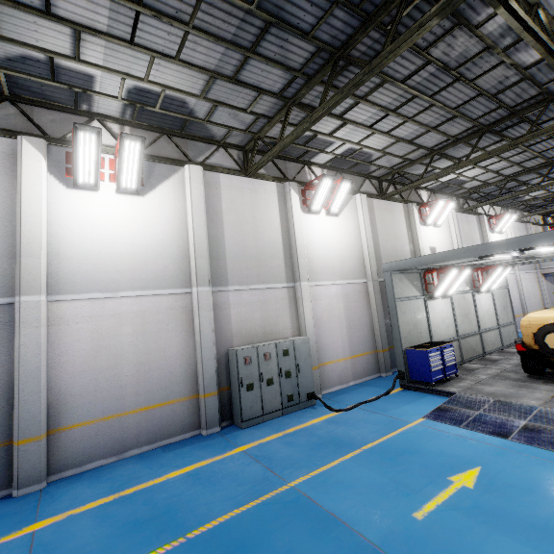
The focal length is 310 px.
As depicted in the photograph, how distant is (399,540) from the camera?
176 inches

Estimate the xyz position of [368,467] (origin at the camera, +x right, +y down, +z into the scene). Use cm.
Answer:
(182, 378, 634)

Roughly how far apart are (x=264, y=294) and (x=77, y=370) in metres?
5.67

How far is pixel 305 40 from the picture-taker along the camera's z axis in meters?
6.73

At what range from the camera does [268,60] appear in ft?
23.2

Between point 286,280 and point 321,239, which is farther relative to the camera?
point 321,239

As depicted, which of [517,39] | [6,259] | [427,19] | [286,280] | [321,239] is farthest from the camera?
[321,239]

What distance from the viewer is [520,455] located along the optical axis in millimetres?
6316

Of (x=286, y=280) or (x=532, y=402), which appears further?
(x=286, y=280)

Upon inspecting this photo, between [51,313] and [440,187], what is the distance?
19.2 meters

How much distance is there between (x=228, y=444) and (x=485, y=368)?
10.1 metres

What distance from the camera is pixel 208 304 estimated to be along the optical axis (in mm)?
9203

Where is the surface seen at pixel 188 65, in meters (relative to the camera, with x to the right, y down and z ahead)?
(-2.07, -4.96, 6.97)

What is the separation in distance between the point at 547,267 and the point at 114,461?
3085cm

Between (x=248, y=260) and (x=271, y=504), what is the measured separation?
6.77 metres

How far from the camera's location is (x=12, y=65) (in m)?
6.49

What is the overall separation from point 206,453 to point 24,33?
9848mm

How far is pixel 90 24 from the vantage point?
5765mm

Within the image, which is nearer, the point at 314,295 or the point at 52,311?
the point at 52,311

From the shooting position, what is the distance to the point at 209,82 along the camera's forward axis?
755 cm

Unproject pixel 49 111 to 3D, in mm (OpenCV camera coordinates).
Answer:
(-5964, -4356, 7730)

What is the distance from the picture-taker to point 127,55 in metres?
6.57

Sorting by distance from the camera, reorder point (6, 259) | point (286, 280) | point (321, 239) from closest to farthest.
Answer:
1. point (6, 259)
2. point (286, 280)
3. point (321, 239)
